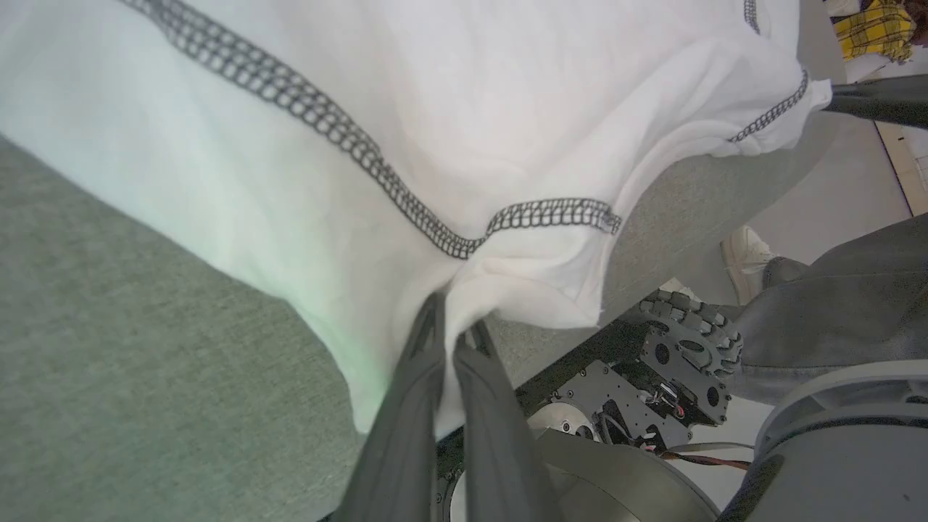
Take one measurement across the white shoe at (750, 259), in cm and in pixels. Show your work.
Physical size ≈ 10.9 cm
Edges: (730, 276), (768, 245)
Size in the image = √((768 - 730)² + (276 - 245)²) = 49 px
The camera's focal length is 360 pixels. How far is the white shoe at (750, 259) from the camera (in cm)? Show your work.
Distance from the camera = focal length · physical size / size in the image = 360 · 10.9 / 49 = 80.1 cm
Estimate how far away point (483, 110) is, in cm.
12.2
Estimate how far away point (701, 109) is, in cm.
15.5
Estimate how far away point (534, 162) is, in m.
0.13
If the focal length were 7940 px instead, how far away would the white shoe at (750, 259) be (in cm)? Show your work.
Distance from the camera = focal length · physical size / size in the image = 7940 · 10.9 / 49 = 1766.2 cm
